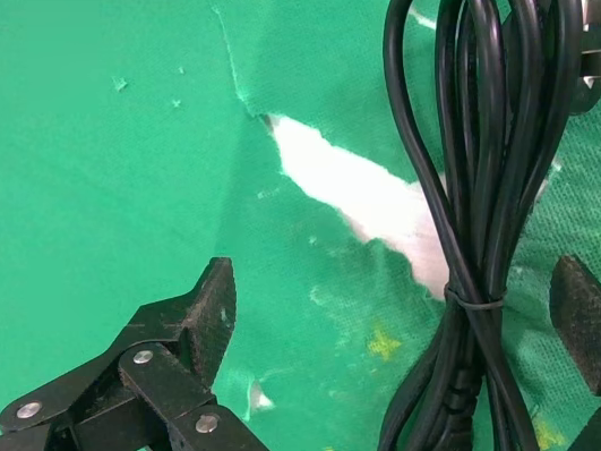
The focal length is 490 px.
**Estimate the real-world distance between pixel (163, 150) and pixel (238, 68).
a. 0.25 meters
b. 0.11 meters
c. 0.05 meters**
c. 0.05 meters

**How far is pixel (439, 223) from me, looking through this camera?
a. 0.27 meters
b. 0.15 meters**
b. 0.15 meters

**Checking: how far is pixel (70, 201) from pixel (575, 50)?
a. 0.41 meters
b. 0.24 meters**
b. 0.24 meters

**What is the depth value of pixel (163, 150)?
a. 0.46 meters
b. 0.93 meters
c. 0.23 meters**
c. 0.23 meters

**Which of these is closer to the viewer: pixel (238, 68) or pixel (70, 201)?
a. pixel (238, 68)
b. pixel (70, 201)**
a. pixel (238, 68)

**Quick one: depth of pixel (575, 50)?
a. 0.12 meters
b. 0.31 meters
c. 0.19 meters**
a. 0.12 meters

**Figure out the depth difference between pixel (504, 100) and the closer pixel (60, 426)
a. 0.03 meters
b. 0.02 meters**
a. 0.03 meters

